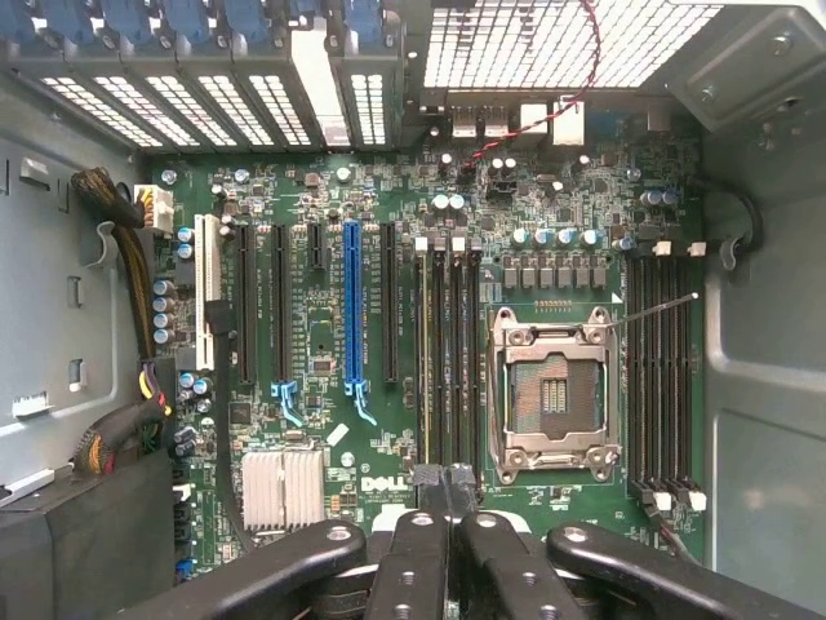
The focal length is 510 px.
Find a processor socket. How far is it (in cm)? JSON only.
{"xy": [551, 373], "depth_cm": 29.5}
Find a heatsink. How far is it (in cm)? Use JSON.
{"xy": [282, 478], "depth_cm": 28.7}
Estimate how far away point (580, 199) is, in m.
0.30
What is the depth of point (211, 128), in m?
0.25
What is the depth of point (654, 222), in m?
0.30
